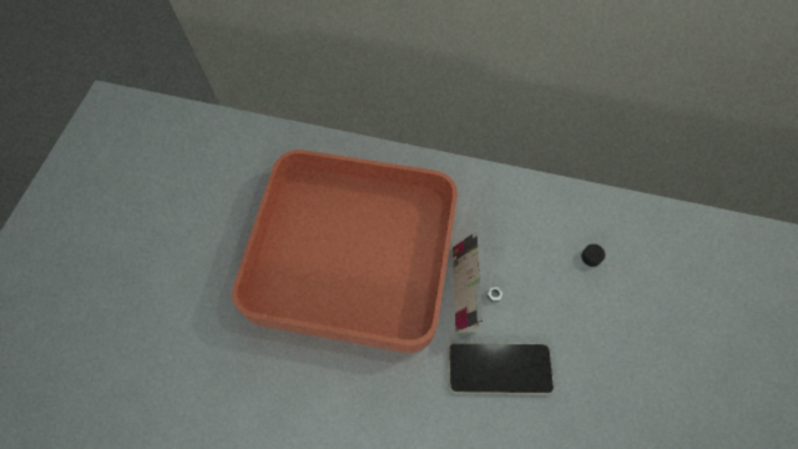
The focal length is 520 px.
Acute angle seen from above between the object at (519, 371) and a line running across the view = 1 deg
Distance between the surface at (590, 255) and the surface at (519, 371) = 20.8 centimetres
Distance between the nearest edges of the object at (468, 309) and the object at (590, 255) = 16.7 centimetres
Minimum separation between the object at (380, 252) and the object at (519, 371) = 2.4 centimetres
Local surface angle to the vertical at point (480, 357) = 90 deg
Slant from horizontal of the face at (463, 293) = 65 deg
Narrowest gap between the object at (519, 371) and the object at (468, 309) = 1.5 centimetres
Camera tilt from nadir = 25 deg
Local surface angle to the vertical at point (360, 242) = 90 deg
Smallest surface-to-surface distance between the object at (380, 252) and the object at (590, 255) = 20.2 centimetres
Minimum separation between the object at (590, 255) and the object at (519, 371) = 14.4 centimetres
